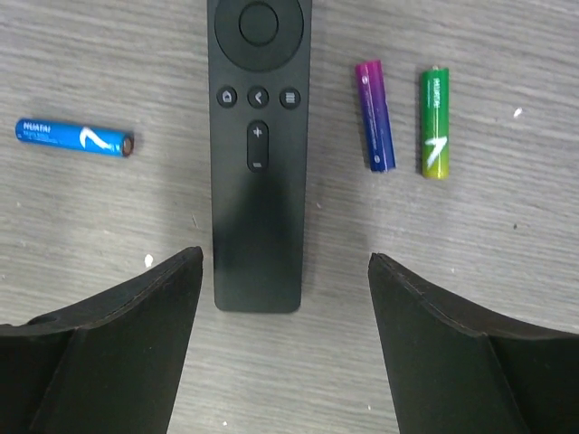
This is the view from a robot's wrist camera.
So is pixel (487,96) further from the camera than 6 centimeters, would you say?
yes
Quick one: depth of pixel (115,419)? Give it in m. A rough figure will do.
About 0.08 meters from the camera.
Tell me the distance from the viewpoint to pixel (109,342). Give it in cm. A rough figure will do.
About 7 centimeters from the camera.
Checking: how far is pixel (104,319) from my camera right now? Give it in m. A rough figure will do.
0.08 meters.
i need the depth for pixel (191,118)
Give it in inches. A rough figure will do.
About 6 inches from the camera.
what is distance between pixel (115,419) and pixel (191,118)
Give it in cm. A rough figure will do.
About 11 centimeters.
